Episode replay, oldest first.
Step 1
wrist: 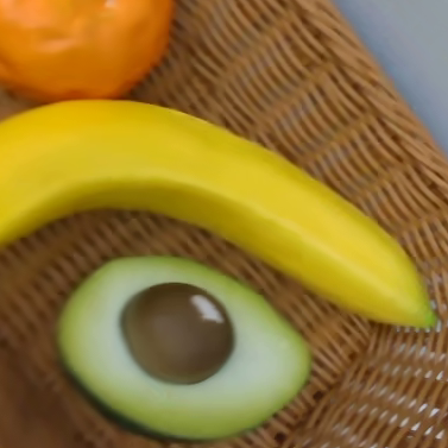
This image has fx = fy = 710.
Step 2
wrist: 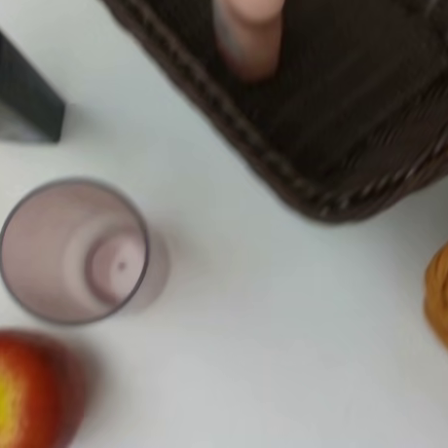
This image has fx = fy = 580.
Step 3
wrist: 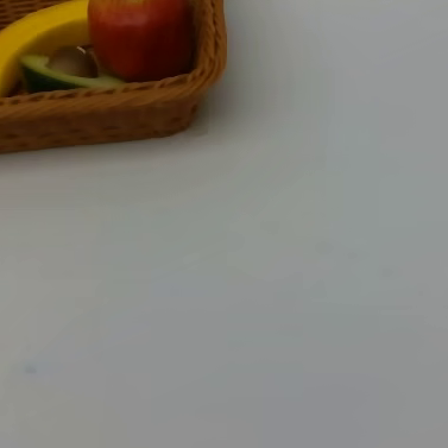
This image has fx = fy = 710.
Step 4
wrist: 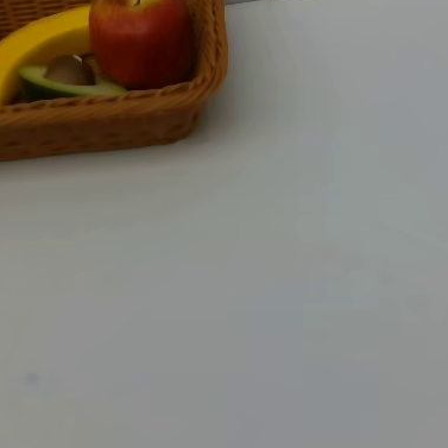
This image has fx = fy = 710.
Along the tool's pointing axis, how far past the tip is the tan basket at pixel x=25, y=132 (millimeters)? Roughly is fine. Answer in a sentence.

Along the tool axis, the tan basket at pixel x=25, y=132 sits beyond the tool tip by 390mm.

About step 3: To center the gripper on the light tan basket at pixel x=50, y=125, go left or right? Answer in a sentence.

The light tan basket at pixel x=50, y=125 lies to the gripper's left.

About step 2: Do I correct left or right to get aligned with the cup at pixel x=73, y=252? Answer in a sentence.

Relative to my fingers, the cup at pixel x=73, y=252 is on my left.

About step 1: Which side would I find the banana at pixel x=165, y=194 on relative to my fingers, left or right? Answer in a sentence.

Compared with the jaws, the banana at pixel x=165, y=194 is off to the left.

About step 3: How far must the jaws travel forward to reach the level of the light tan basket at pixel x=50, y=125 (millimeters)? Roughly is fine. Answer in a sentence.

The approach depth from the fingertips to the light tan basket at pixel x=50, y=125 is about 395mm.

